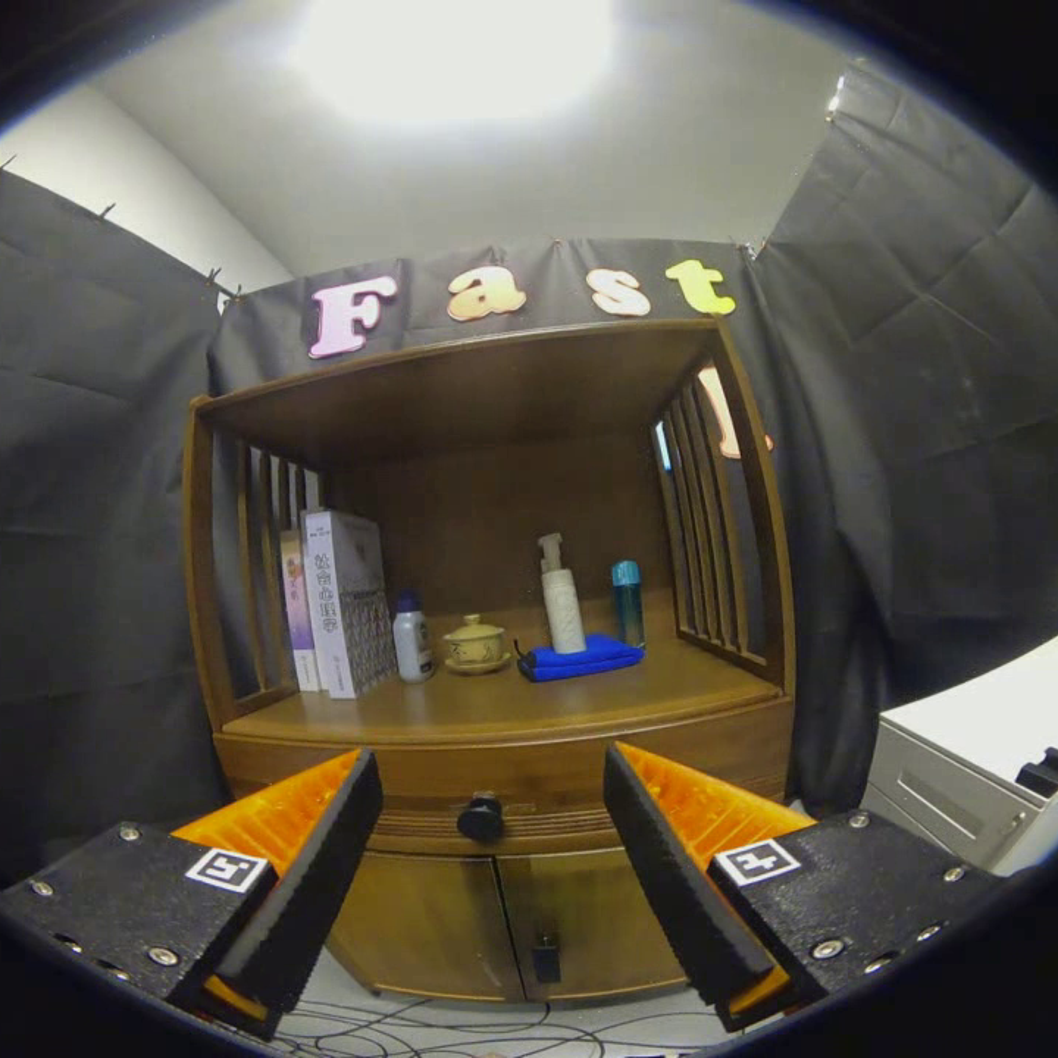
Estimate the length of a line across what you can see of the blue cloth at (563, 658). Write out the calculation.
True span ≈ 13.6 cm
Opposite edges: (519, 667), (631, 646)
Span in the image = √((631 − 519)² + (667 − 646)²) = 114 px
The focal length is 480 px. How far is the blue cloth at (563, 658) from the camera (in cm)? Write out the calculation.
Depth = focal length × true span ÷ span in the image = 480 × 13.6 ÷ 114 = 57.3 cm
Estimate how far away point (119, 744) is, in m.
0.670
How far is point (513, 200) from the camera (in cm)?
171.6
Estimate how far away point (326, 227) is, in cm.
184.3
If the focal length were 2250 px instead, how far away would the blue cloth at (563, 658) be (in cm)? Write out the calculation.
Depth = focal length × true span ÷ span in the image = 2250 × 13.6 ÷ 114 = 268.4 cm
